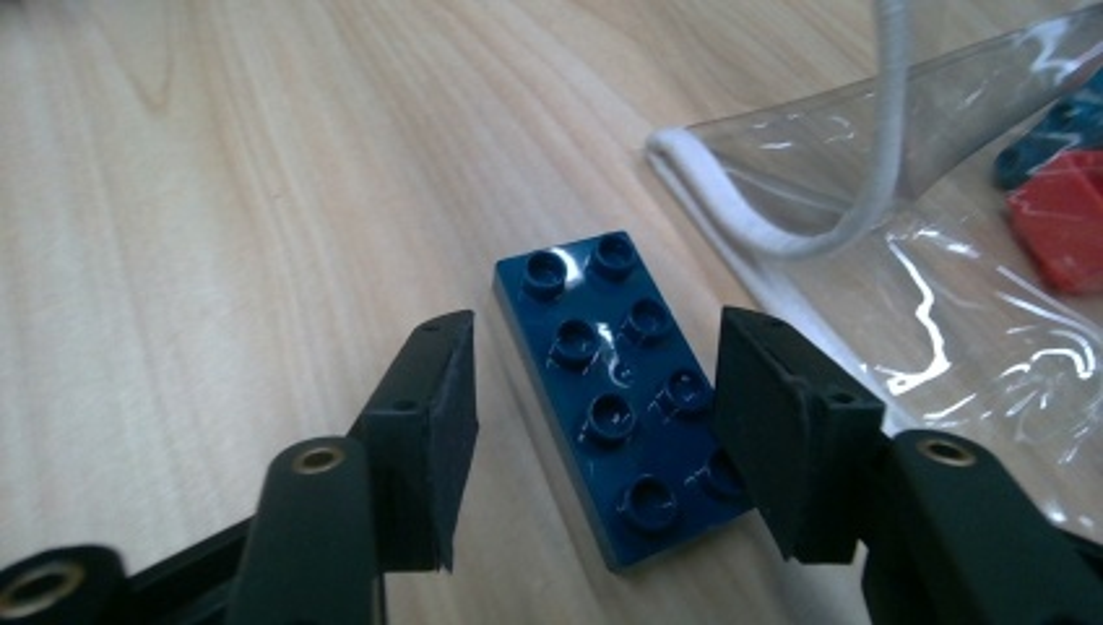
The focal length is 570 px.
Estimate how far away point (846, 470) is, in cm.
6.8
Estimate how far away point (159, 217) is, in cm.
12.2
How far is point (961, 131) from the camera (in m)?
0.167
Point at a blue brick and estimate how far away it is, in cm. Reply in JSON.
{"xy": [615, 371], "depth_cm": 9.4}
